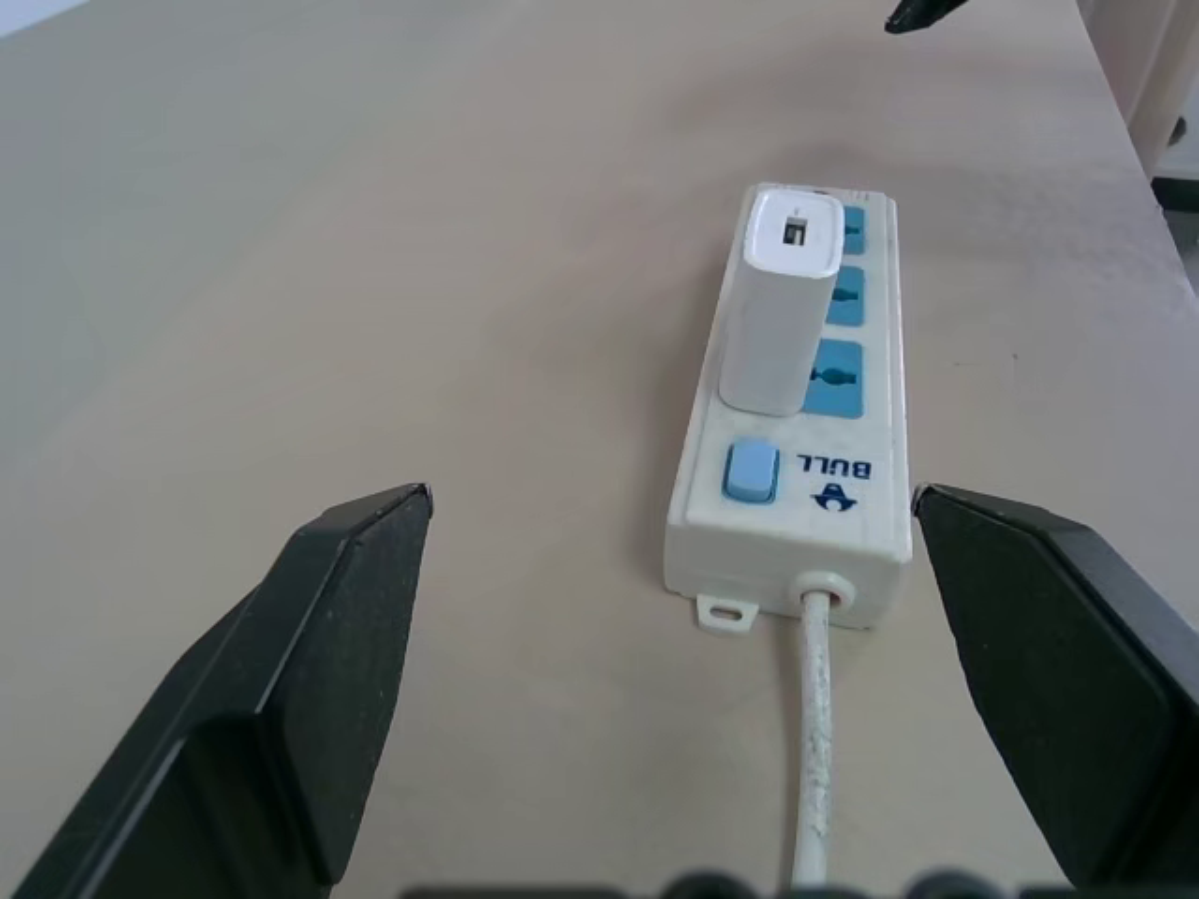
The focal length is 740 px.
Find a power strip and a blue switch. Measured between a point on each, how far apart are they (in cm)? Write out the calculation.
Power strip: at (789, 504), depth ~ 17.4 cm
Blue switch: at (752, 469), depth ~ 17.7 cm
Difference across the image ~ 1.2 cm
Depth difference = 17.7 - 17.4 = 0.3 cm
Distance = sqrt(difference across the image**2 + depth difference**2) = sqrt(1.2**2 + 0.3**2) = 1.2 cm
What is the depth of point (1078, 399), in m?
0.23
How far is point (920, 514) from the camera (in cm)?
10.3
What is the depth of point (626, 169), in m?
0.34
